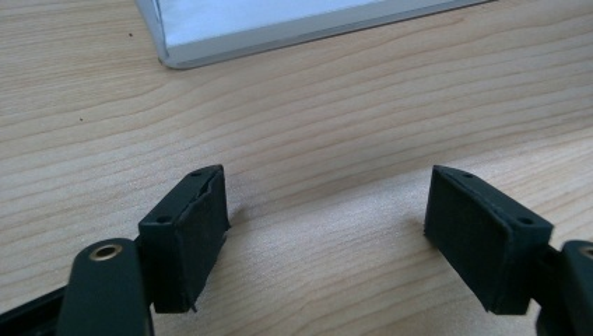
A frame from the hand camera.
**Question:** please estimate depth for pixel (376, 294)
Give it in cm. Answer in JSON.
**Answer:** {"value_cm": 9.7}

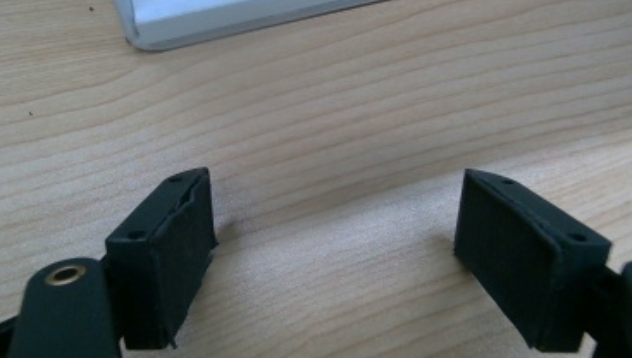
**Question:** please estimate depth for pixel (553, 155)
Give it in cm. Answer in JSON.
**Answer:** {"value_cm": 12.6}

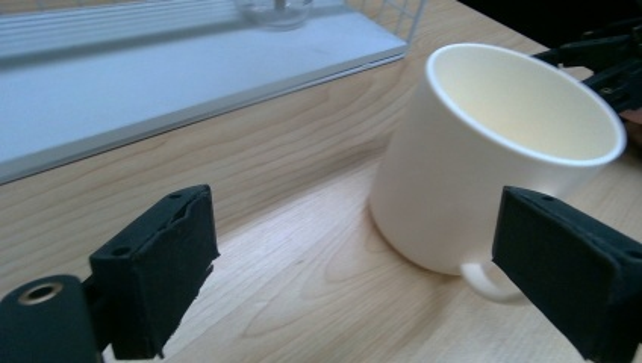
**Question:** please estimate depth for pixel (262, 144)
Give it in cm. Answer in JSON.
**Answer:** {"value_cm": 22.2}

